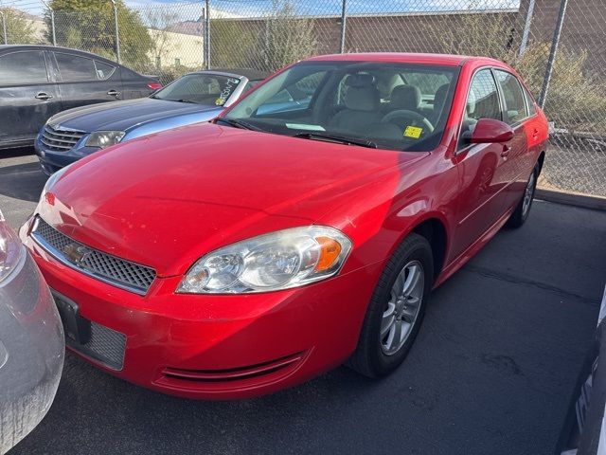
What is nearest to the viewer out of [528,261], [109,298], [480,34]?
[109,298]

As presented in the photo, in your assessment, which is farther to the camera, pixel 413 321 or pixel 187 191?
pixel 413 321

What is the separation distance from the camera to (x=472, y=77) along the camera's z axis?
3.14 m

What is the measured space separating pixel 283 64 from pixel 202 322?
8.20 metres

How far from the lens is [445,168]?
2.62 metres

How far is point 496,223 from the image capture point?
151 inches

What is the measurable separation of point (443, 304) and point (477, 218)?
62cm

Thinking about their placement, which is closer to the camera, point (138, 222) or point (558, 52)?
point (138, 222)

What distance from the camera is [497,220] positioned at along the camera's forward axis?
12.5 feet

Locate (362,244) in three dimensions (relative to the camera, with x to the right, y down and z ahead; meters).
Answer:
(0.24, 0.07, 2.02)

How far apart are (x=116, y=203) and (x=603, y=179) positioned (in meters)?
6.51

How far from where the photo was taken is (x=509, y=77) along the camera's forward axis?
407 cm

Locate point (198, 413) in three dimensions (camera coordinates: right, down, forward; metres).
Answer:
(-0.46, 0.82, 2.18)

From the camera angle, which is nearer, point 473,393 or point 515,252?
point 473,393

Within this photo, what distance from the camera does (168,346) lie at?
180 centimetres

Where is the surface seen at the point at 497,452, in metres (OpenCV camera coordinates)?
(0.82, 0.95, 2.09)

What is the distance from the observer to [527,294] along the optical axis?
3.55 meters

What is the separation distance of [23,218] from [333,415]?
11.6 feet

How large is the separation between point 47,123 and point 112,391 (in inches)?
152

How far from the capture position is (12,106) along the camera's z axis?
6.26m

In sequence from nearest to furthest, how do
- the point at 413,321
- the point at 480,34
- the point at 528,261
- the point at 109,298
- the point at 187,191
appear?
the point at 109,298, the point at 187,191, the point at 413,321, the point at 528,261, the point at 480,34

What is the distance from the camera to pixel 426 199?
2430 mm

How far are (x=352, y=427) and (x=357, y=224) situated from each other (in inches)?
35.2
